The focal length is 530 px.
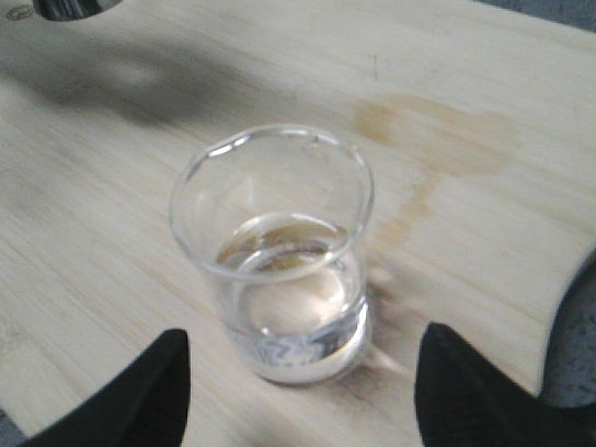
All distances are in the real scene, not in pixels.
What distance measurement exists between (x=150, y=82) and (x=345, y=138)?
4.27 inches

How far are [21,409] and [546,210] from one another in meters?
0.183

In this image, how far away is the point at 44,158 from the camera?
9.49 inches

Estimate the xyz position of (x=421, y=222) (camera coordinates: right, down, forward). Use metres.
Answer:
(0.045, 0.000, 0.193)

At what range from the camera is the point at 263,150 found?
143 millimetres

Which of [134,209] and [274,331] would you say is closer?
[274,331]

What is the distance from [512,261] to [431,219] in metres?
0.031

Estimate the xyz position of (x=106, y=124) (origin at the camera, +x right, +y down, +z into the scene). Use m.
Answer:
(-0.088, -0.046, 0.252)

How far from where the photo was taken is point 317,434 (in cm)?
14.9

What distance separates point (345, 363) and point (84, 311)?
0.090 m

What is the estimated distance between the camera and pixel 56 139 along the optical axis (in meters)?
0.249

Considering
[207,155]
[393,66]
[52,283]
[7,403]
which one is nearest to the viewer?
[207,155]

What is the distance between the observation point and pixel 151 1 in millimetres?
321

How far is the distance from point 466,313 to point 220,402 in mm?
80

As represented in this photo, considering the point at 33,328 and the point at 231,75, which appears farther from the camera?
the point at 231,75

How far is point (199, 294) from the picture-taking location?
0.183 meters

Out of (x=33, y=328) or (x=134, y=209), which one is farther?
(x=134, y=209)

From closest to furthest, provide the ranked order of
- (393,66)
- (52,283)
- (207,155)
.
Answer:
(207,155) < (52,283) < (393,66)

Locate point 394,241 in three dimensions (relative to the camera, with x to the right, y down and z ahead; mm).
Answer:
(34, 6, 189)

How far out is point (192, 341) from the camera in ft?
0.562

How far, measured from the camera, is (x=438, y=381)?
10.3cm

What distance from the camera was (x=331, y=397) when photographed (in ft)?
0.509
